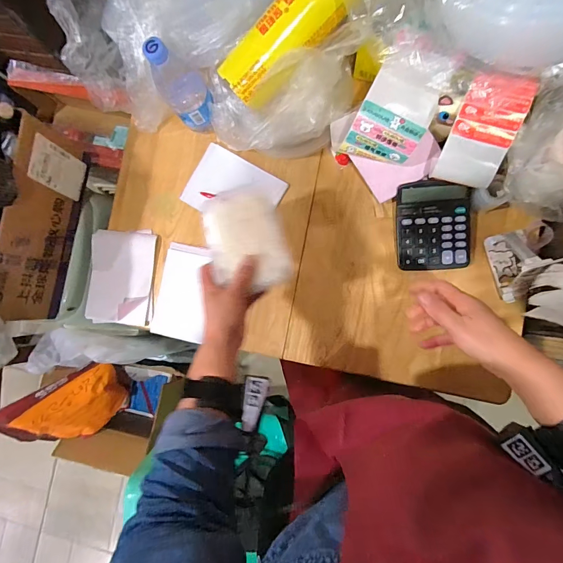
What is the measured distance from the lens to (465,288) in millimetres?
608

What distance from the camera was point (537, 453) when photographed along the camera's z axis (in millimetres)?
338

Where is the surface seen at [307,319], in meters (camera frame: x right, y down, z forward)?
(0.046, 0.068, 0.636)

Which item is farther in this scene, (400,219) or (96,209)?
(96,209)

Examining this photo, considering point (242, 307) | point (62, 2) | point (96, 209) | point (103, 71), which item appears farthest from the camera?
point (96, 209)

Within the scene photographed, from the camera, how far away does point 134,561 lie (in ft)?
0.940

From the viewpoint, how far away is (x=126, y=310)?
0.669m

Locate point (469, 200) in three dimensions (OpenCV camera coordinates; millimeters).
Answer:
(315, -135, 596)

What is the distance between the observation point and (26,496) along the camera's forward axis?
146.0cm

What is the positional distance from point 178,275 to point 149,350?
393 mm

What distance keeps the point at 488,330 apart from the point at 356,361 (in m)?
0.276

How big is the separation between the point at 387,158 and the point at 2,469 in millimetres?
1786

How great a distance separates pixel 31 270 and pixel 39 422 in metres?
0.537

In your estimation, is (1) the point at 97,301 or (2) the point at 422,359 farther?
(1) the point at 97,301

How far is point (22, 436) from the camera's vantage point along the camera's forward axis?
0.975m

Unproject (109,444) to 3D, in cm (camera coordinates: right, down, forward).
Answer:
(-58.2, 55.3, 120.9)

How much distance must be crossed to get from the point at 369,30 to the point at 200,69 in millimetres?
270

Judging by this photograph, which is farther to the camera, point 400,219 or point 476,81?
point 400,219

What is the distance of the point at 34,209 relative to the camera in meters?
0.604

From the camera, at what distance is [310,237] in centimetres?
64.5

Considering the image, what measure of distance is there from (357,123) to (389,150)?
0.216 feet

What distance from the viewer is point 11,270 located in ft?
1.894

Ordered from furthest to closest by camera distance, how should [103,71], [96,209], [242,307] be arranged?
[96,209], [103,71], [242,307]
